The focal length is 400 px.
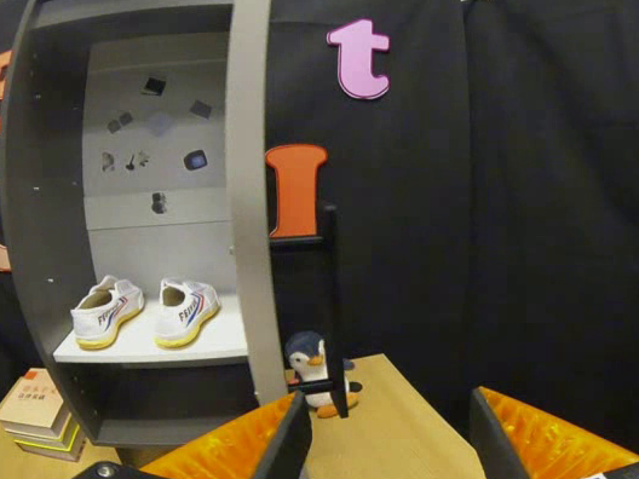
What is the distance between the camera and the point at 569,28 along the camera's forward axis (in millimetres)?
670

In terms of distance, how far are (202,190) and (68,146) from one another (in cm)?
28.7

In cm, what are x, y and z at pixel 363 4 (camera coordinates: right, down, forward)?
(8.9, -71.3, 87.2)

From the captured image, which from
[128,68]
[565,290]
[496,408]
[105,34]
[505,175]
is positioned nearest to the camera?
[496,408]

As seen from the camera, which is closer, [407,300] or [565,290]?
[565,290]

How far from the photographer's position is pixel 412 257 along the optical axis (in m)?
1.02

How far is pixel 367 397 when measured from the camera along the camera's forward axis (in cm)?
79.0

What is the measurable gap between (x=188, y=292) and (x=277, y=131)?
1.662 feet

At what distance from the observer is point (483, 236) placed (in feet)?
3.40

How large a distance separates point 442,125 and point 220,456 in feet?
3.38

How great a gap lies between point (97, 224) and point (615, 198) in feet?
3.48

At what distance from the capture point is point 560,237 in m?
0.81

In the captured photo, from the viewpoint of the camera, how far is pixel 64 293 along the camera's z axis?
1.836ft

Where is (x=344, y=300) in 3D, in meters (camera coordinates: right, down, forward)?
(0.061, 0.182, 1.015)

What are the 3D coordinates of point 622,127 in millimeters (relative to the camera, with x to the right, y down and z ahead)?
(616, -270, 613)

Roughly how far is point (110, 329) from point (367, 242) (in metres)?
0.66

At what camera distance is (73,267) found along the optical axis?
2.006 ft

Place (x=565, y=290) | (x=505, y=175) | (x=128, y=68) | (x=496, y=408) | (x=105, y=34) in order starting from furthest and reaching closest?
(x=505, y=175) → (x=565, y=290) → (x=128, y=68) → (x=105, y=34) → (x=496, y=408)

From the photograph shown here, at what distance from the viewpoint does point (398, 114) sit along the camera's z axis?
0.95m

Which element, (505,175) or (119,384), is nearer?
(119,384)

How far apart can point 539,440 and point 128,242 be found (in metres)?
0.77

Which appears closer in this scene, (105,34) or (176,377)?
(105,34)

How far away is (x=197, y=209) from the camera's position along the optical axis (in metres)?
0.74
